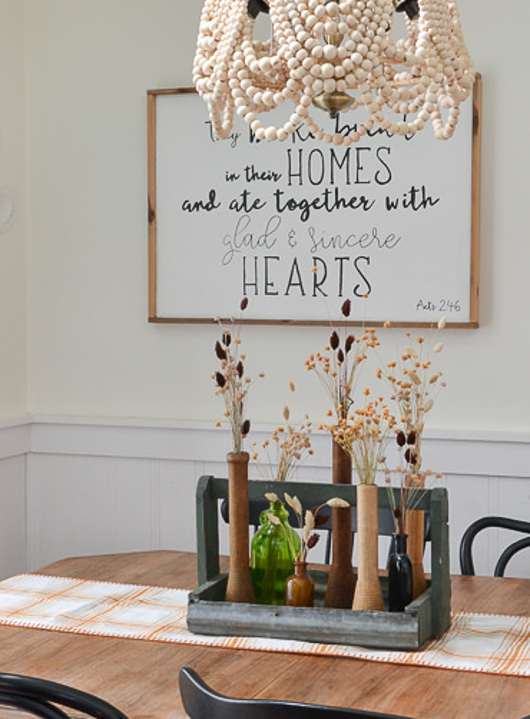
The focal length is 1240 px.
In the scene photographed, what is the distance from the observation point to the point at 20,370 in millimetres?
3831

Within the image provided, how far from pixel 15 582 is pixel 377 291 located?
139 centimetres

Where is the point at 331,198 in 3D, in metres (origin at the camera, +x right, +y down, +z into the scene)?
(0.19, -0.45, 3.50)

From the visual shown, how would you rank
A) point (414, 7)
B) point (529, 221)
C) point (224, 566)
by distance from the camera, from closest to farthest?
point (414, 7)
point (224, 566)
point (529, 221)

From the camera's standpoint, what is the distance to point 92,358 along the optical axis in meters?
3.79

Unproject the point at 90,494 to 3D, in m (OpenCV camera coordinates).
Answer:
(-0.53, 0.41, 3.76)

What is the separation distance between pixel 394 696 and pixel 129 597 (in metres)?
0.78

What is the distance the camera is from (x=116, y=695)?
1.85 metres

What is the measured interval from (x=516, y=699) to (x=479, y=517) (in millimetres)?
1594

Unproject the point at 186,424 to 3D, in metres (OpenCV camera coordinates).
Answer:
(-0.23, 0.19, 3.63)

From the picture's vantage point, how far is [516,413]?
11.1ft

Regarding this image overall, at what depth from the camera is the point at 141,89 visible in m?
3.70

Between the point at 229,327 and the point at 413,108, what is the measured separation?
1622 mm

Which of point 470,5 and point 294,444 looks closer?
point 294,444

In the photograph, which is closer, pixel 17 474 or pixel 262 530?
pixel 262 530

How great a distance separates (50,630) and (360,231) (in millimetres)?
1666

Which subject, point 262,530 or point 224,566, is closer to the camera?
point 262,530

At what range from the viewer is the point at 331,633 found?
207cm

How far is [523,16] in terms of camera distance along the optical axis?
10.9 ft

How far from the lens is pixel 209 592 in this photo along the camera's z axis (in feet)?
7.23

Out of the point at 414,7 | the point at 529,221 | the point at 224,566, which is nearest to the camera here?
the point at 414,7

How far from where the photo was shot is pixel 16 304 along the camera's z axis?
3.79m

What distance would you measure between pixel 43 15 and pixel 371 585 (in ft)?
7.78
